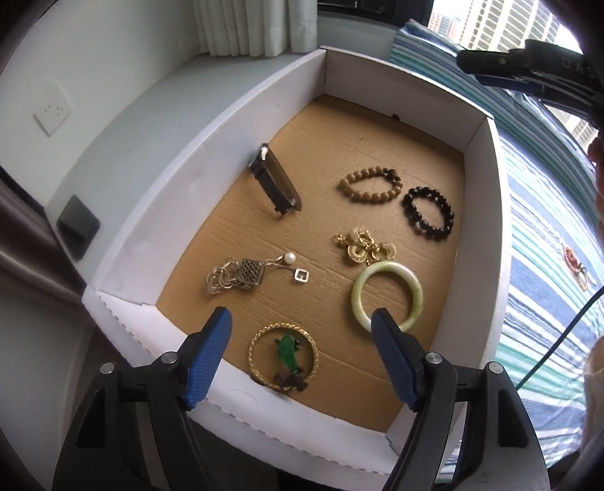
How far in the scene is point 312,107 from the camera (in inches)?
13.61

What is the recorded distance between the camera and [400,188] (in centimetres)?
27.2

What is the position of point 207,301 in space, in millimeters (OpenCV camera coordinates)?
(-98, 55, 226)

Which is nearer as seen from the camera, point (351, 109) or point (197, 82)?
point (351, 109)

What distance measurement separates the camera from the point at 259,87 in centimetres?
22.5

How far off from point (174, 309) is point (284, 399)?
0.487ft

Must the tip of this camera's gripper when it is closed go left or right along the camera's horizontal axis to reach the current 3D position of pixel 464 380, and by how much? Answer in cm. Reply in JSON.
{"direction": "right", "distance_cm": 5.9}

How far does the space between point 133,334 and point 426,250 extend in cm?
29.9

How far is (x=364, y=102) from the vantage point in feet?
1.13

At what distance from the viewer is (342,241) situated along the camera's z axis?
0.817 ft

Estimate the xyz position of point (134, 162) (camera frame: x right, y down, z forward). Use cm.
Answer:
(-29.9, -15.6, 31.7)

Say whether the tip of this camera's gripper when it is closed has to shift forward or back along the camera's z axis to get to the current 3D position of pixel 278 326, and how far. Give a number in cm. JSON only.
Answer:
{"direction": "forward", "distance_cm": 8.4}

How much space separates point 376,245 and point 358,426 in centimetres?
19.7

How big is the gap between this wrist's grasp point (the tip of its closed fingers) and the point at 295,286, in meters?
0.10

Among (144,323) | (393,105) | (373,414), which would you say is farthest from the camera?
(393,105)

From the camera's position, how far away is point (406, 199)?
0.872 feet

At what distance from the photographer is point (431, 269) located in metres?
0.24

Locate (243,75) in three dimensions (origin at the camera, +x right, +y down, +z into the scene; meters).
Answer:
(-0.132, -0.401, 0.414)

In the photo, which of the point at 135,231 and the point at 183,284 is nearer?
the point at 135,231

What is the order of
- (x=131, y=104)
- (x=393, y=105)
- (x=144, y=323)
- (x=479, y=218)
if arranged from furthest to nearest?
1. (x=131, y=104)
2. (x=393, y=105)
3. (x=479, y=218)
4. (x=144, y=323)

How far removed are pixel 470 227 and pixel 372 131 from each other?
0.21 m

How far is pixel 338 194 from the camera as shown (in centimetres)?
27.5

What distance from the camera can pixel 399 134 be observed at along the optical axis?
324 mm

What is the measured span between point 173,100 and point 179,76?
0.16m

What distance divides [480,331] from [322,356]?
0.484 feet

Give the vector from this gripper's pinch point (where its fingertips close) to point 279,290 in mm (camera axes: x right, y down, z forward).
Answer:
(-21, 7, 101)
